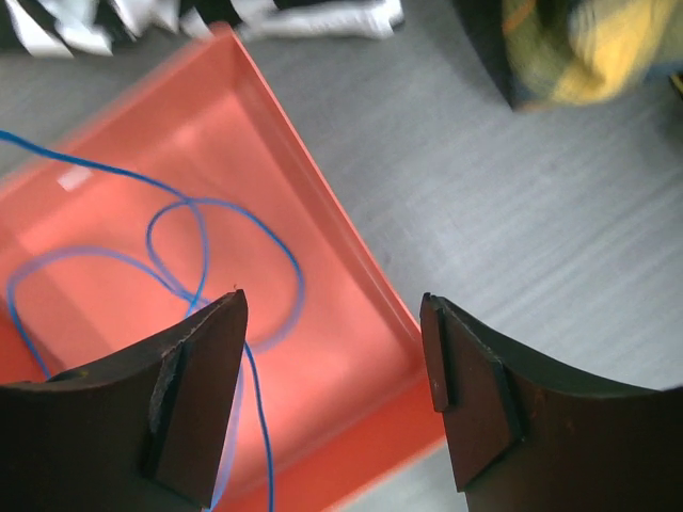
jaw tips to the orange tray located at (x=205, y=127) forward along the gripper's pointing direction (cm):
11
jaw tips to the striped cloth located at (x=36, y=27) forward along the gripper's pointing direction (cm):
11
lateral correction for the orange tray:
left
